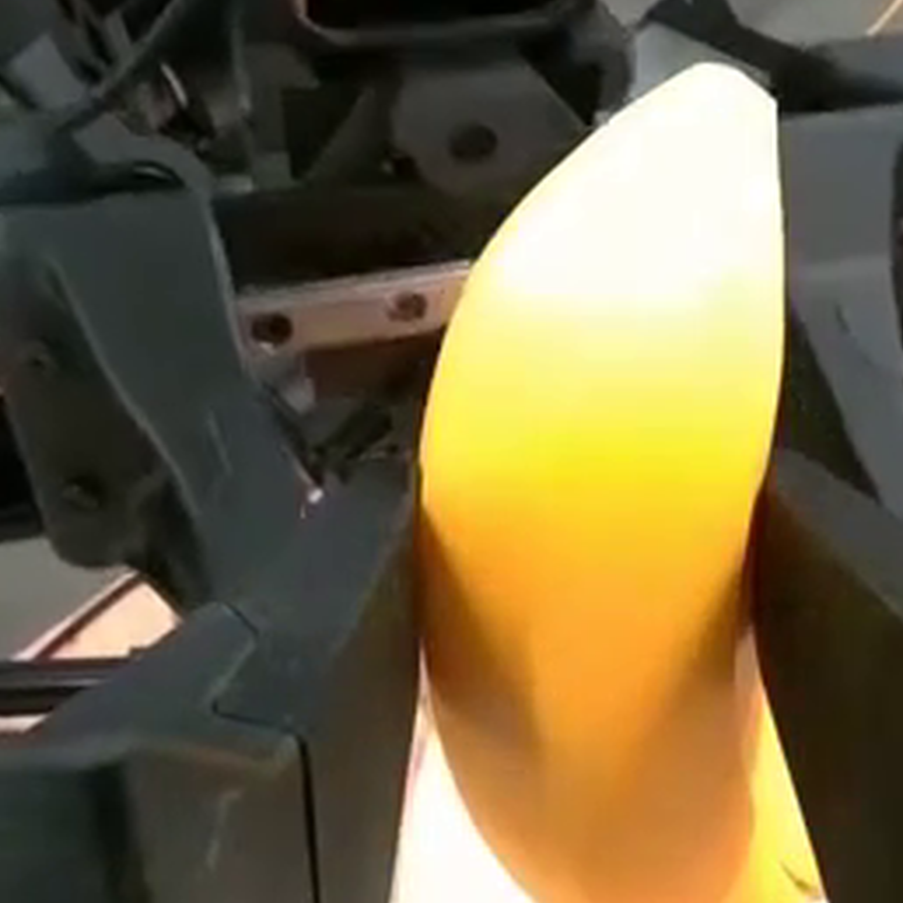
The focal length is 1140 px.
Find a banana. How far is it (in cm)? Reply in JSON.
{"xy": [600, 502], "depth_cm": 8.5}
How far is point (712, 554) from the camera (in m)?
0.09
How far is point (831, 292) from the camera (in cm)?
14.7
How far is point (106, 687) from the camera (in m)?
0.06
